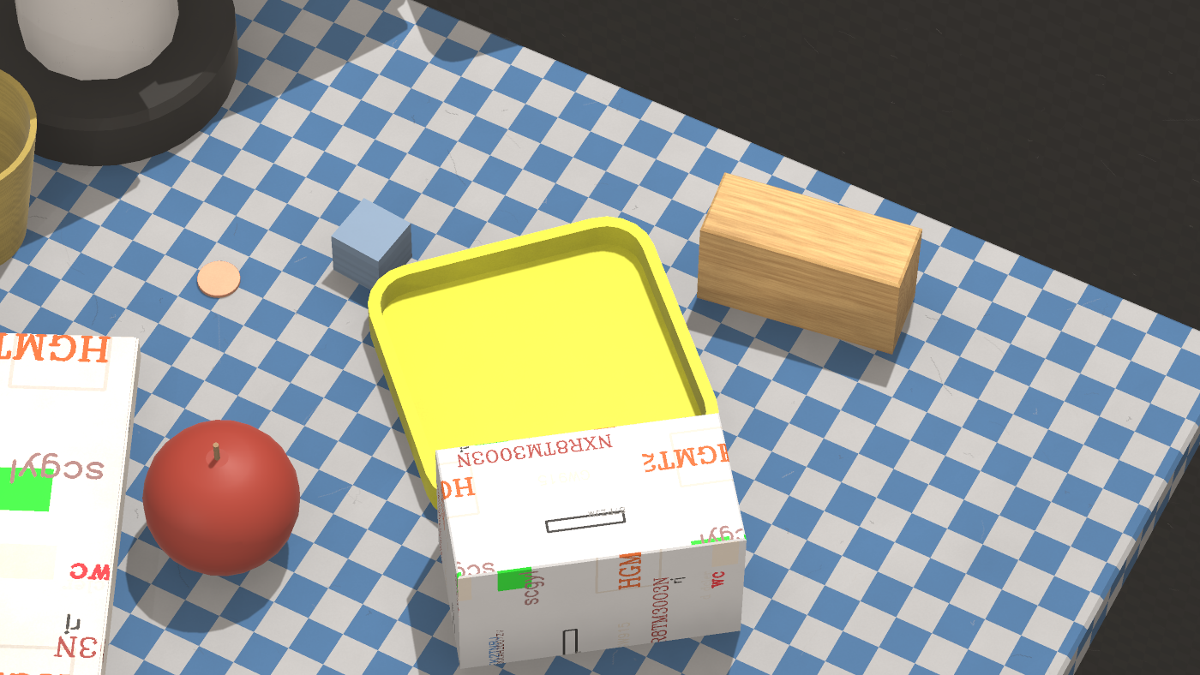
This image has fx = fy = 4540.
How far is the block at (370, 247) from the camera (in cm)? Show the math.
Actual span ~ 3.6 cm
Opposite edges: (353, 279), (389, 212)
Span in pixels = sqrt((389 - 353)**2 + (279 - 212)**2) = 76 px
Distance = focal length * actual span / span in pixels = 4540 * 3.6 / 76 = 215.1 cm
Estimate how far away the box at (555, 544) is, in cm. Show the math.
Actual span ~ 13.1 cm
Opposite edges: (442, 560), (741, 519)
Span in pixels = sqrt((741 - 442)**2 + (560 - 519)**2) = 302 px
Distance = focal length * actual span / span in pixels = 4540 * 13.1 / 302 = 196.9 cm
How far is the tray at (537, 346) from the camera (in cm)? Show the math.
Actual span ~ 13.9 cm
Opposite edges: (392, 396), (676, 299)
Span in pixels = sqrt((676 - 392)**2 + (396 - 299)**2) = 300 px
Distance = focal length * actual span / span in pixels = 4540 * 13.9 / 300 = 210.4 cm
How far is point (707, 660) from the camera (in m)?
1.985
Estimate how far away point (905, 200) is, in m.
2.554
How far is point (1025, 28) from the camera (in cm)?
238.7
